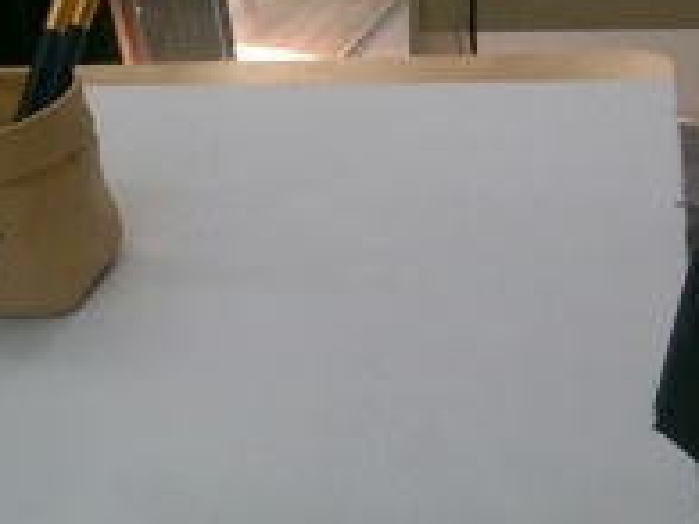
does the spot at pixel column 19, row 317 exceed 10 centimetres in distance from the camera yes
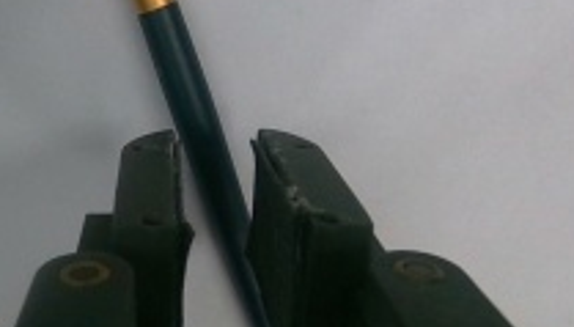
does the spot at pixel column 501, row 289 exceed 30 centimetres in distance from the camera no
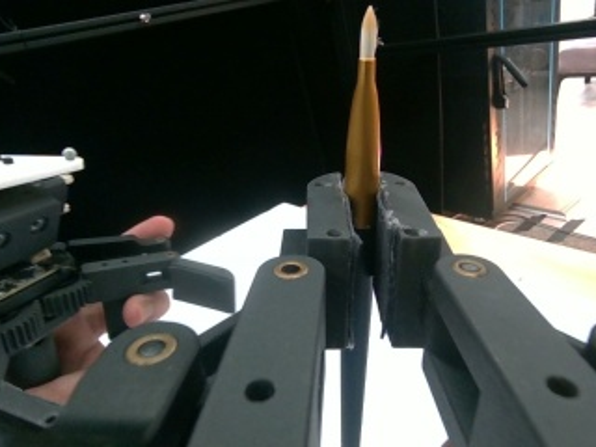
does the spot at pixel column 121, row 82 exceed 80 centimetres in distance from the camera yes
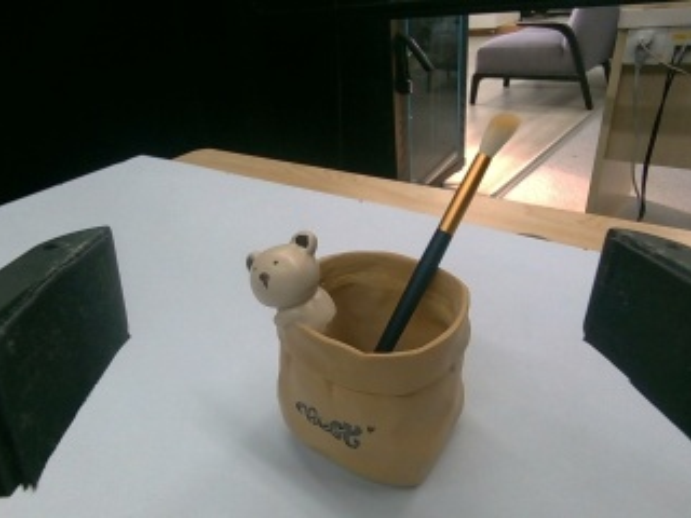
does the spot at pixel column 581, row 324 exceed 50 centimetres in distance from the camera no
